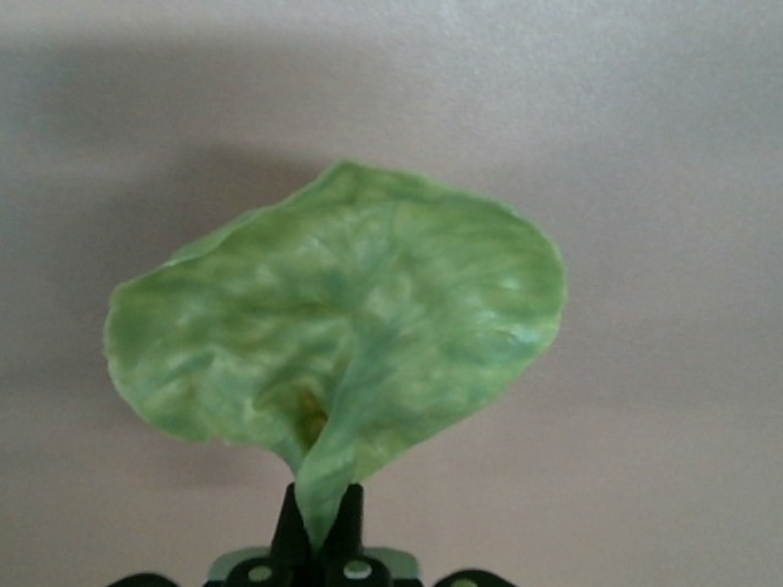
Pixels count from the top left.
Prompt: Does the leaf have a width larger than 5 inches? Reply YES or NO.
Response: NO

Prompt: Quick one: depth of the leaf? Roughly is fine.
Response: 6 inches

